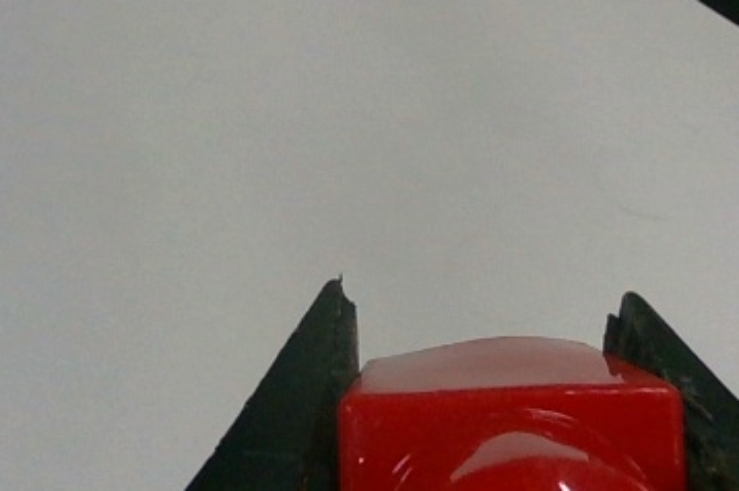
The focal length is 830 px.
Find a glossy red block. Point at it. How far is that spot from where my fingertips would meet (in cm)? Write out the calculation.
Where the fingertips would meet: pixel (477, 315), depth ≈ 10.1 cm
Glossy red block: pixel (512, 467), depth ≈ 6.4 cm
Ahead = object depth - fingertip depth = 6.4 - 10.1 = -3.7 cm
Right of the fingertips ≈ -0.1 cm
Down from the fingertips ≈ 0.4 cm
Total distance = sqrt(ahead^2 + right^2 + down^2) = sqrt((-3.7)^2 + (-0.1)^2 + 0.4^2) = 3.7 cm
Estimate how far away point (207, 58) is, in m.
0.51
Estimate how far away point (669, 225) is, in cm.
40.5
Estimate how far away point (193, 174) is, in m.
0.43
